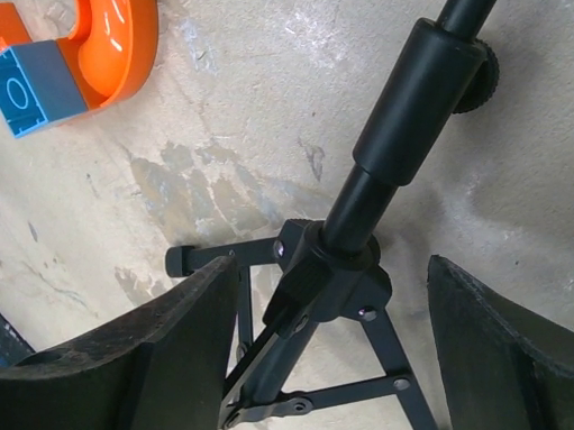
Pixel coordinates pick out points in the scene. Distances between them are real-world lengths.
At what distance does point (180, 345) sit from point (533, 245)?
0.115m

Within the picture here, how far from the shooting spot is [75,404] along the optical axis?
0.068 meters

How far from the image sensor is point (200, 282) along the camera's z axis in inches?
4.98

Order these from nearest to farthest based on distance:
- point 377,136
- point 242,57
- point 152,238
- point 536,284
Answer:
point 377,136
point 536,284
point 242,57
point 152,238

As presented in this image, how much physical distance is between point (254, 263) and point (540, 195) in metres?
0.109

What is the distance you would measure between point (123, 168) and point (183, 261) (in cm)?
5.9

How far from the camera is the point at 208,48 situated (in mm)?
193

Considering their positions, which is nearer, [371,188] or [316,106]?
[371,188]

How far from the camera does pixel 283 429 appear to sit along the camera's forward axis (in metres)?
0.278

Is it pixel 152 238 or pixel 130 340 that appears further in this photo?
pixel 152 238

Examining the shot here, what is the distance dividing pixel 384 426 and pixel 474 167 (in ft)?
0.460

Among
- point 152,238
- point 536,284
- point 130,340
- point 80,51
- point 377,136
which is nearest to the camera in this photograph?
point 130,340

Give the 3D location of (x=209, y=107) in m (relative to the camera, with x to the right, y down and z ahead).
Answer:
(-0.032, -0.045, 0.206)

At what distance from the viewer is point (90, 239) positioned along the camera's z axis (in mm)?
305

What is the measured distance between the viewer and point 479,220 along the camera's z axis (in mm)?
159

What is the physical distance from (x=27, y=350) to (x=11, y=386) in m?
0.433

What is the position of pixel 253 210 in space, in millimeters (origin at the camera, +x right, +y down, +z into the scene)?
(-14, -2, 217)

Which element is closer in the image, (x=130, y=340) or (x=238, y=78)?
(x=130, y=340)

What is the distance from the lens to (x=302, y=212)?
0.662 feet

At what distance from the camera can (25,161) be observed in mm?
308

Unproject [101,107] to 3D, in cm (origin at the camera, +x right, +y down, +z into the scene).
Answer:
(-8.1, -4.8, 22.4)

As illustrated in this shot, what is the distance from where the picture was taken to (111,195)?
27.3 cm

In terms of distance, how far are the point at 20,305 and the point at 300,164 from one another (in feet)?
1.044
